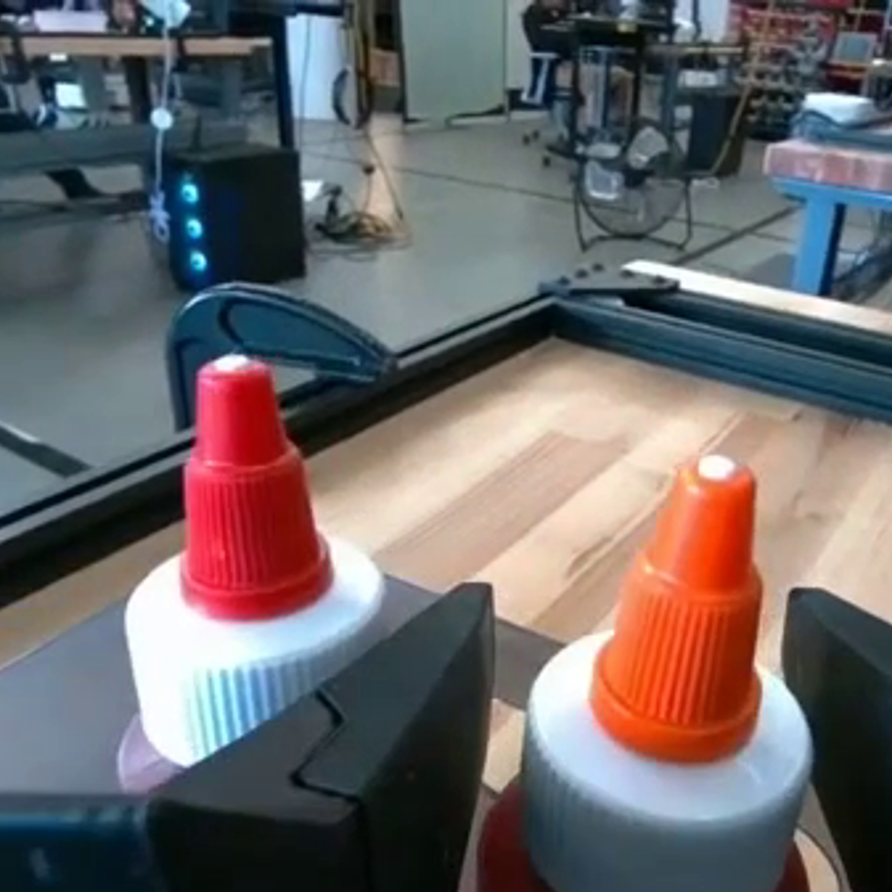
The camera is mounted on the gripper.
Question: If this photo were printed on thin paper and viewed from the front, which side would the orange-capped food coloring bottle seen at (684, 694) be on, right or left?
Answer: Right.

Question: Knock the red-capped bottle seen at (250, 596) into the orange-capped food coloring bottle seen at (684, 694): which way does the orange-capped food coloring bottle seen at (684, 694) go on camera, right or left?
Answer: Right.

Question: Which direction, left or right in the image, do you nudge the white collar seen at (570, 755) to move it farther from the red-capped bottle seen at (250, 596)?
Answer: Right.

